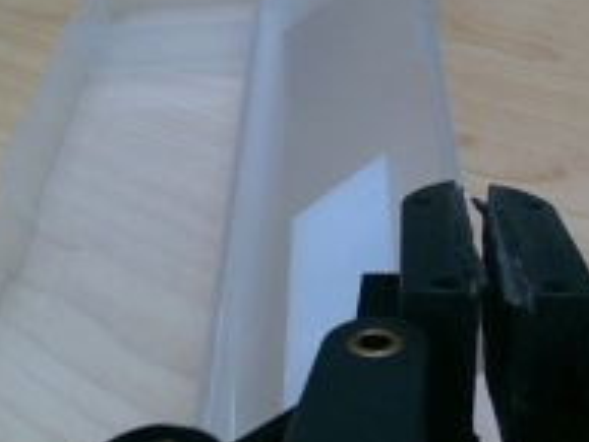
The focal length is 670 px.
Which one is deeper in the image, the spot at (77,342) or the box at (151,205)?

The box at (151,205)

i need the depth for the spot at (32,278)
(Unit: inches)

About 8.2 inches

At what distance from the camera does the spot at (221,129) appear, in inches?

About 9.5 inches

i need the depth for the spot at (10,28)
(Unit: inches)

About 11.9 inches

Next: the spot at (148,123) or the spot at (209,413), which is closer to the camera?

The spot at (209,413)

